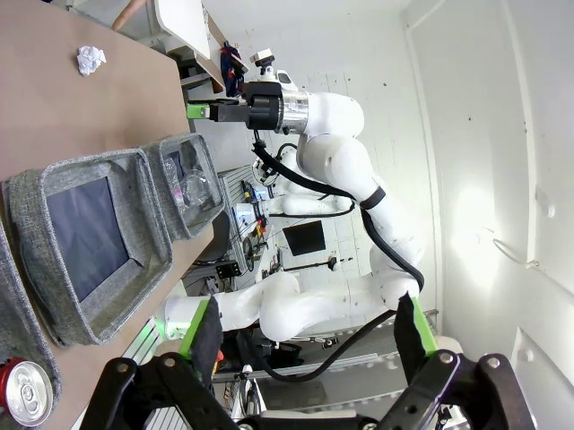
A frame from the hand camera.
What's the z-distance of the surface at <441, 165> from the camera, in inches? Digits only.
119.4

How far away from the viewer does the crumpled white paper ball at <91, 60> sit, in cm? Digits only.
43.4

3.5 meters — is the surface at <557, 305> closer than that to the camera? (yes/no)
Yes

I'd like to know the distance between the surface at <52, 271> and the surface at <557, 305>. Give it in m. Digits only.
2.345

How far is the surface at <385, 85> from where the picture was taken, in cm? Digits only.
312.4

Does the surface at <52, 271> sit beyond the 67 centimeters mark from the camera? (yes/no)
No

